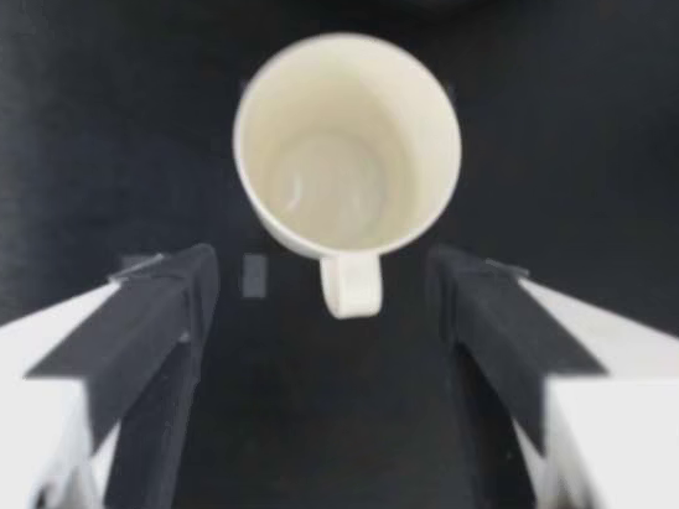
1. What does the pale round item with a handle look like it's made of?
It looks like glazed ceramic, though it could be smooth plastic.
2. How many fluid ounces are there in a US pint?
There are 16 US fluid ounces in a US pint.
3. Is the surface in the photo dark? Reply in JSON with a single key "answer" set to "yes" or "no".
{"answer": "yes"}
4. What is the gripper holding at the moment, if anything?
The gripper isn't holding anything, as its jaws are open with a gap between them.
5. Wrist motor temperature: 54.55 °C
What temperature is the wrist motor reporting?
54.55 °C
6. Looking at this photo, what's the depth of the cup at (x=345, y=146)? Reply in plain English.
Somewhere near 364 mm.
